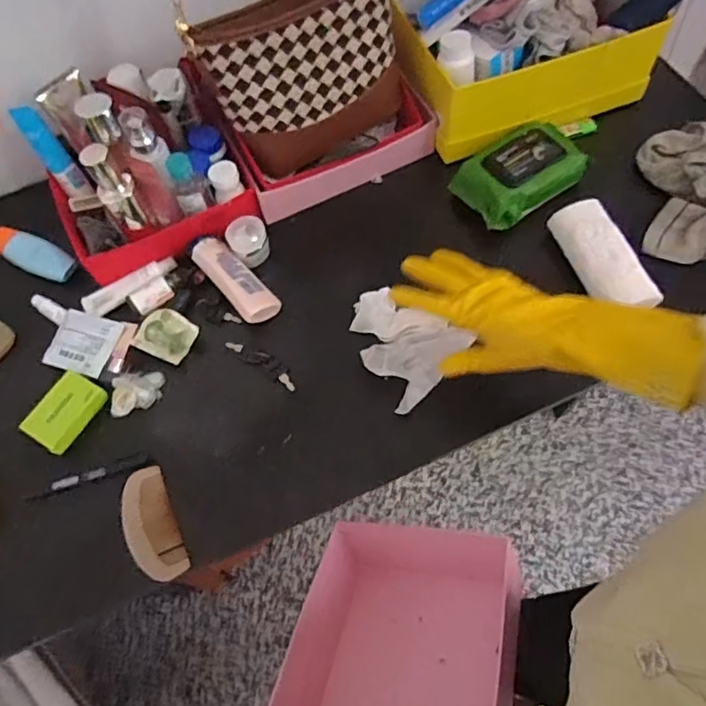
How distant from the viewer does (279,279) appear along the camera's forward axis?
0.693 metres

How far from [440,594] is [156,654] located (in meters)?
0.823

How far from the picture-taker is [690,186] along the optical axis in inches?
27.58

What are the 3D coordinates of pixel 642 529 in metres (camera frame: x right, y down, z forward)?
(0.626, 0.382, 1.230)

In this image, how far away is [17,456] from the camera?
0.616 metres

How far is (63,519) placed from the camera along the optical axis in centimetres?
59.5

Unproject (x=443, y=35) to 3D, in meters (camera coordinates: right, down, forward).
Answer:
(0.108, -0.382, 0.675)

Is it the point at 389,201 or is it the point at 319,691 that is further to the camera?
the point at 389,201

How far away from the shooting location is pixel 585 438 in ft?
4.405

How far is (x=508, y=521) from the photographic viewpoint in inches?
49.69

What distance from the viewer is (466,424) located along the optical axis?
622 mm

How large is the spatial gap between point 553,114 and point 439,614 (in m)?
0.646

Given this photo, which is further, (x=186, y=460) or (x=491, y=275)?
(x=186, y=460)

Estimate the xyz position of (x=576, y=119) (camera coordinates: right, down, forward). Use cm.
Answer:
(30.5, -31.9, 76.9)

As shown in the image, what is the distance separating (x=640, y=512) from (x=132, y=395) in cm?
111.8

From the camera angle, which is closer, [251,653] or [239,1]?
[239,1]

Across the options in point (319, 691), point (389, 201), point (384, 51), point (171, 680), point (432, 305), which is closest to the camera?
point (432, 305)

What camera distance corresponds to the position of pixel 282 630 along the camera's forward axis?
47.54 inches

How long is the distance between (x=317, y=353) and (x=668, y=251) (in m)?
0.442

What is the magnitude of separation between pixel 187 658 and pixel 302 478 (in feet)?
2.728

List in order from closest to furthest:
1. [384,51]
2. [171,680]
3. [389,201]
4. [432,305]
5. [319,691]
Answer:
[432,305], [319,691], [384,51], [389,201], [171,680]

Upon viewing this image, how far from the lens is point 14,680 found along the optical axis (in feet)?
2.516

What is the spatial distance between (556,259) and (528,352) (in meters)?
0.236
